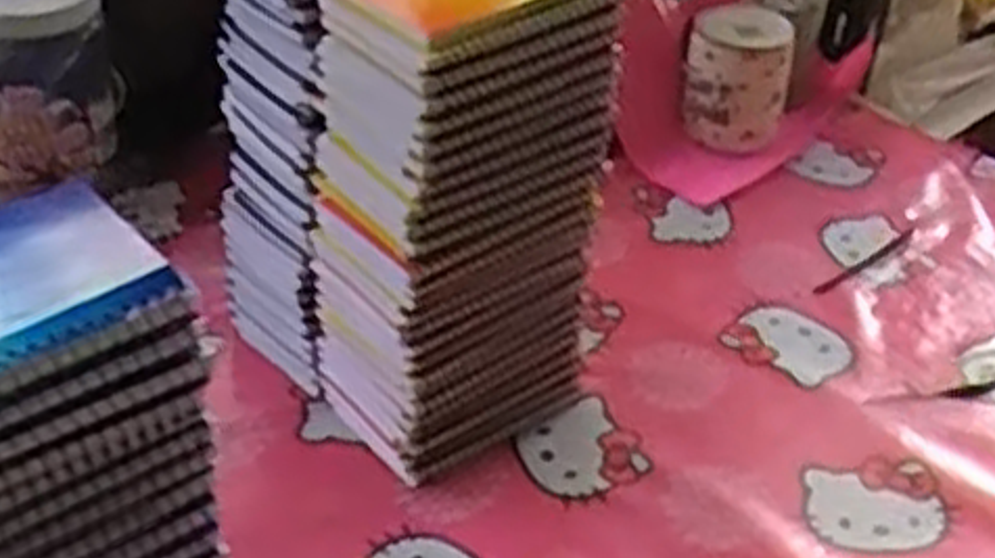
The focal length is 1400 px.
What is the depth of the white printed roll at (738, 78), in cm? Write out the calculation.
Opposite edges: (738, 3), (738, 154)
True size ≈ 12.2 cm
Apparent size = 154 - 3 = 151 px
Depth = focal length · true size / apparent size = 1400 · 12.2 / 151 = 113.1 cm
